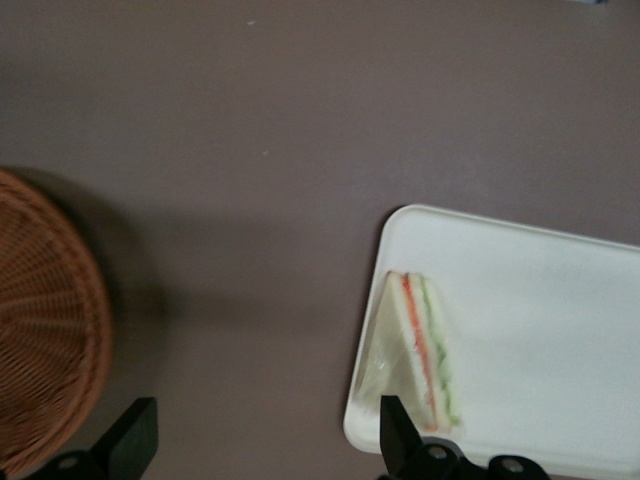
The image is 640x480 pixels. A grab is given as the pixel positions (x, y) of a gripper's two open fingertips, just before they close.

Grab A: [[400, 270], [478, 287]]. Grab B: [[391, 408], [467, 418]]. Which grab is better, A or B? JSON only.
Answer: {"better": "B", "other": "misses"}

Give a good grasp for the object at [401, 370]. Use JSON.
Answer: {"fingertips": [[403, 393], [462, 402]]}

